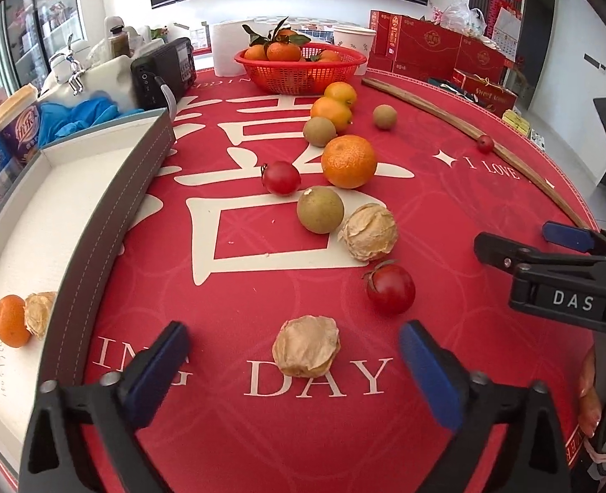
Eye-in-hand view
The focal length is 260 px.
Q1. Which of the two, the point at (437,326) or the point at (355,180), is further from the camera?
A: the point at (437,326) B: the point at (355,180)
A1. B

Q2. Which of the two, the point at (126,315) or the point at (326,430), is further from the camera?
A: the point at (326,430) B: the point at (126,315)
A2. B

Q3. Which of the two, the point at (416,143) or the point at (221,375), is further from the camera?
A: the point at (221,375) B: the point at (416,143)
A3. B

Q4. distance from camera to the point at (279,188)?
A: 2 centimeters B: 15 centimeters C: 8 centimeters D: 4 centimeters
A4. B

